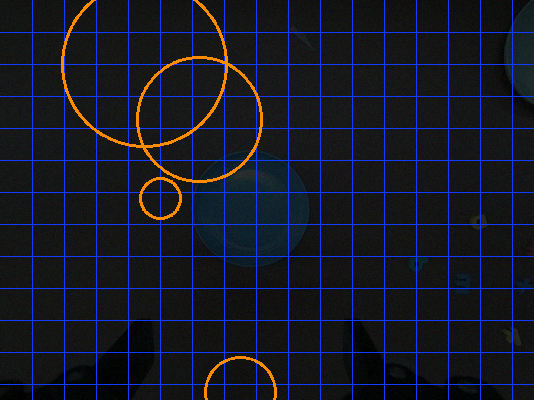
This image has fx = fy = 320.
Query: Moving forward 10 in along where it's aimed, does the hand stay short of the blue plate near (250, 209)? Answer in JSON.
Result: {"estimate": true}
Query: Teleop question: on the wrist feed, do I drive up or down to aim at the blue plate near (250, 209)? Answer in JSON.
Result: {"estimate": "up"}
